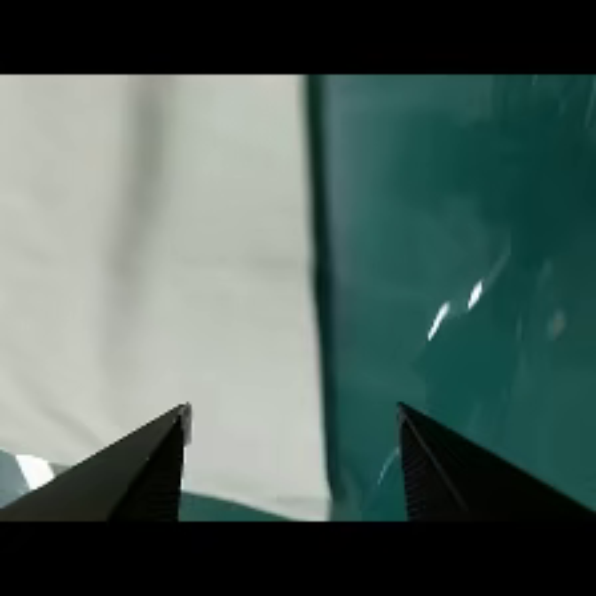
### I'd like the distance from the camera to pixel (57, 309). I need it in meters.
0.312

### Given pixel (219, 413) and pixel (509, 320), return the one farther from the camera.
pixel (219, 413)

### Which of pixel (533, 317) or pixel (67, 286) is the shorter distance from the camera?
pixel (533, 317)

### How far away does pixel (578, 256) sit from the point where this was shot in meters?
0.217

